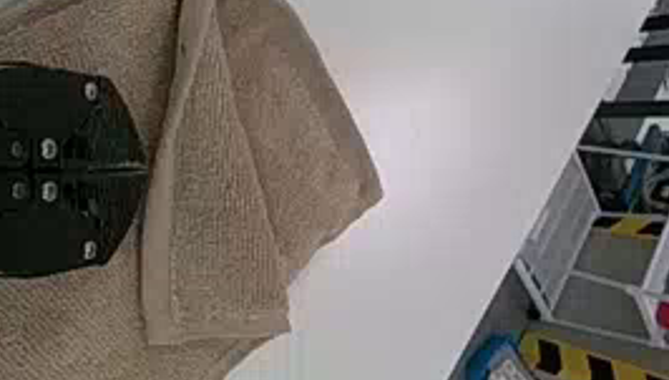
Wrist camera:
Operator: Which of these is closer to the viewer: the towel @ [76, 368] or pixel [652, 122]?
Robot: The towel @ [76, 368]
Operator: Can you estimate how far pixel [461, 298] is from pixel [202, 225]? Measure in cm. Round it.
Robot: 25 centimetres
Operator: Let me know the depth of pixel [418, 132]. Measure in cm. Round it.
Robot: 39 centimetres
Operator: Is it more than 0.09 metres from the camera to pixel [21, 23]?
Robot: Yes
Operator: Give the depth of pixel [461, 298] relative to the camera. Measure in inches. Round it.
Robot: 17 inches
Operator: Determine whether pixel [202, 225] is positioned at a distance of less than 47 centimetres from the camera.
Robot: Yes
